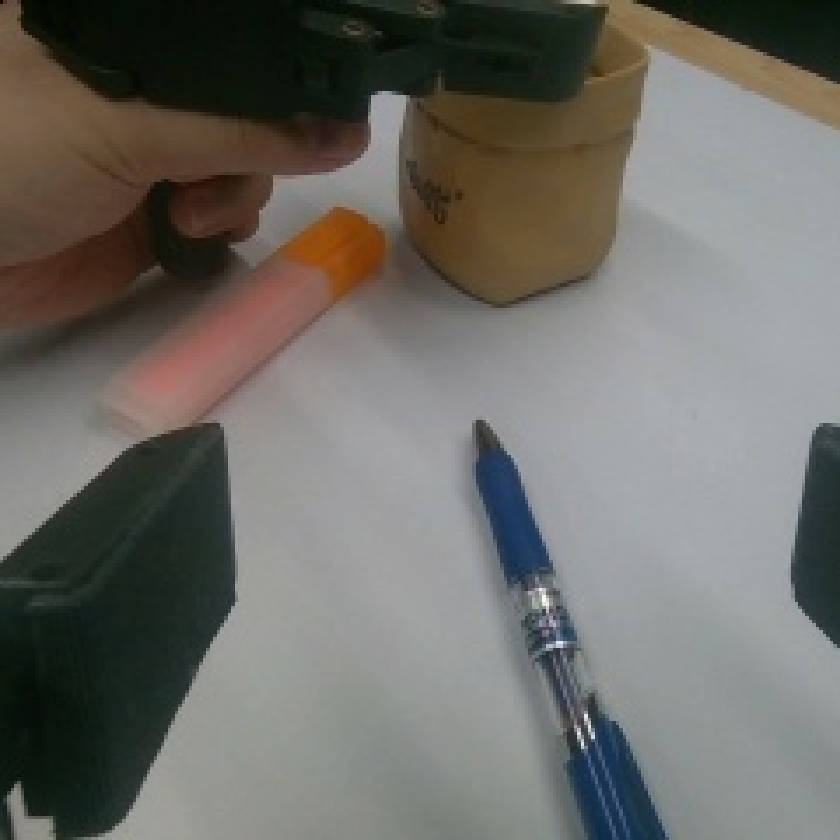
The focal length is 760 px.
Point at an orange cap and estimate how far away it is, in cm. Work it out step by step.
Pixel: (344, 250)
Edges: (316, 225), (360, 279)
Size in the image = √((360 − 316)² + (279 − 225)²) = 70 px
Actual size ≈ 2.4 cm
Depth = focal length × actual size / size in the image = 760 × 2.4 / 70 = 26.1 cm
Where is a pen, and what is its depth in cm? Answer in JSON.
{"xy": [530, 561], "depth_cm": 18.3}
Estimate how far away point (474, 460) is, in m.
0.218
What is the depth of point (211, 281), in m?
0.275
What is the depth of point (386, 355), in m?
0.250
